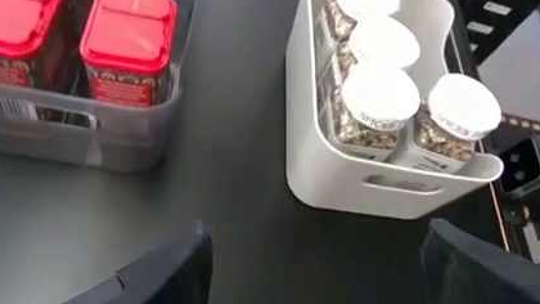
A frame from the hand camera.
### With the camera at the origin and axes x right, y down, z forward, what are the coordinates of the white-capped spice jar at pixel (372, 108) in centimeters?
(5.4, -3.5, 23.8)

